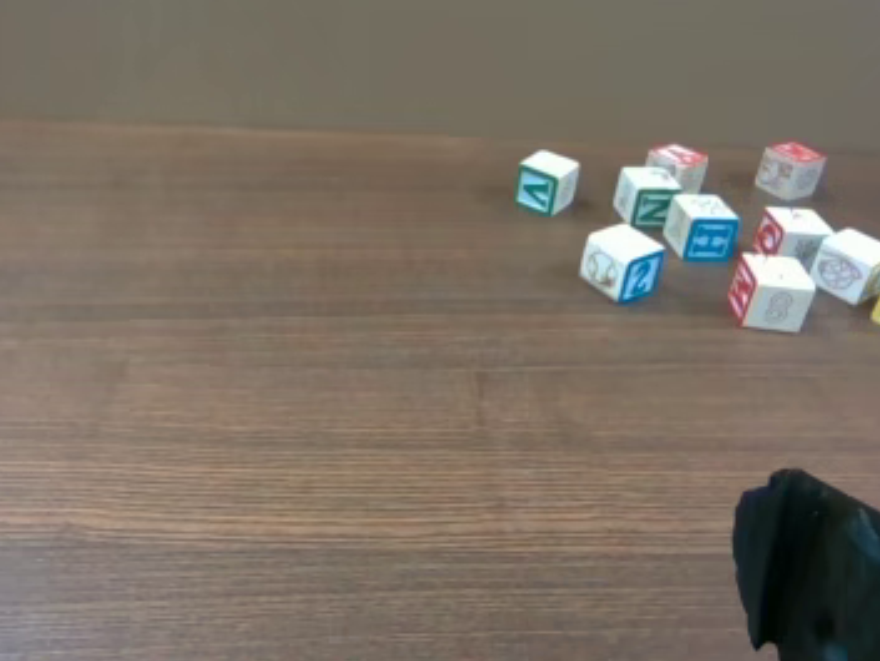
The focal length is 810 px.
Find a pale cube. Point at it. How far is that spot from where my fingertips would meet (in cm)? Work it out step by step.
Where the fingertips would meet: pixel (362, 516), depth ≈ 9.5 cm
Pale cube: pixel (621, 263), depth ≈ 43.4 cm
Forward = object depth - fingertip depth = 43.4 - 9.5 = 33.9 cm
Right of the fingertips ≈ 13.6 cm
Down from the fingertips ≈ -1.6 cm
Total distance = √(forward² + right² + down²) = √(33.9² + 13.6² + (-1.6)²) = 36.6 cm
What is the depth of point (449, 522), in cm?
30.9
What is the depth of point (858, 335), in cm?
42.9
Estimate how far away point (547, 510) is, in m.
0.316
